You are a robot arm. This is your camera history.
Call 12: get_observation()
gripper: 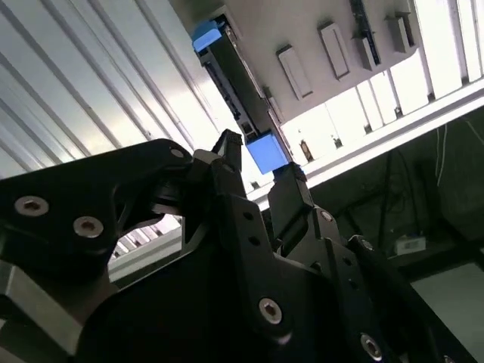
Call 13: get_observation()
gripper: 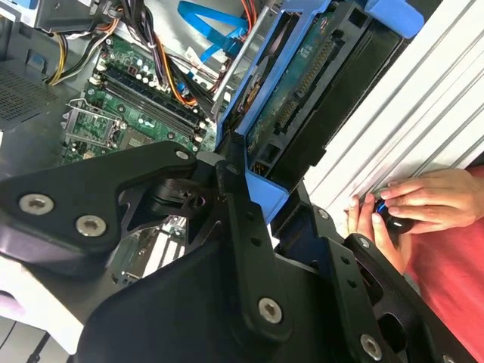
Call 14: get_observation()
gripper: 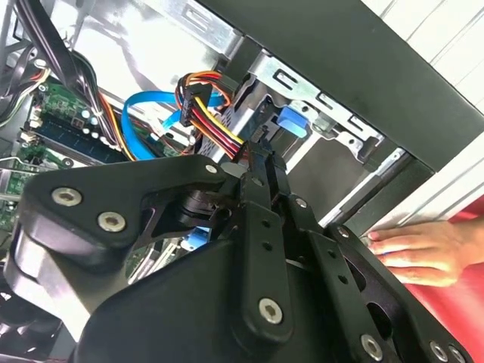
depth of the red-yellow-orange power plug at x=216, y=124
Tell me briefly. The camera is 162 millimeters from the red-yellow-orange power plug at x=216, y=124.
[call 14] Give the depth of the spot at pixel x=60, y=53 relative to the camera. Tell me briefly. Depth: 173 millimeters.
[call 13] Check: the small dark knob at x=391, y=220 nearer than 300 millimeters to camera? no
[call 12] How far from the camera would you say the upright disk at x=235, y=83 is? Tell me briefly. 186 millimeters or so.
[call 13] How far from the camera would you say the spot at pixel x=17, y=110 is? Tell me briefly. I'd estimate 315 millimeters.
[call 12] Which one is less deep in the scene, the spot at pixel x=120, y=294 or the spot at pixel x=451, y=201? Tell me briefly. The spot at pixel x=120, y=294 is in front.
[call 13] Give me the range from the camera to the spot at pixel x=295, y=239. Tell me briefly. Approximately 130 millimeters.
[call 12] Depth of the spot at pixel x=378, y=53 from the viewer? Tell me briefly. Roughly 295 millimeters.
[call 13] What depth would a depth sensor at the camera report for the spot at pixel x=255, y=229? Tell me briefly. About 88 millimeters.
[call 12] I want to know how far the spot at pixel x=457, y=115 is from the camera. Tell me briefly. It's about 367 millimeters away.
